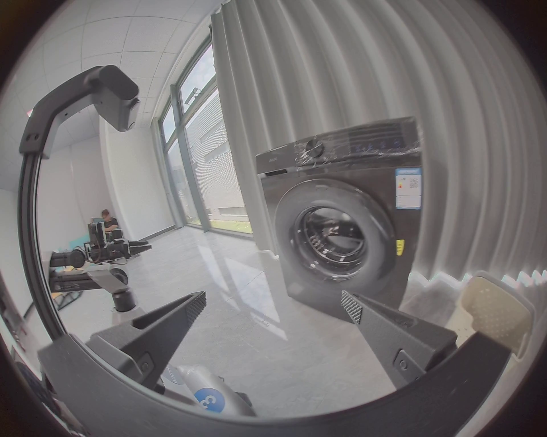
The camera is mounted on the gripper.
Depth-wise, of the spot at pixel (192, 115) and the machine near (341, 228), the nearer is the machine near (341, 228).
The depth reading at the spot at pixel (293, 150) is 0.48 m.
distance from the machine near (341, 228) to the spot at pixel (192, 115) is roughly 2.64 m
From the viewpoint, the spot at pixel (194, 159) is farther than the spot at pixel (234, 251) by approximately 0.64 m.
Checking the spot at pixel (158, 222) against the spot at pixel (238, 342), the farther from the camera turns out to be the spot at pixel (158, 222).
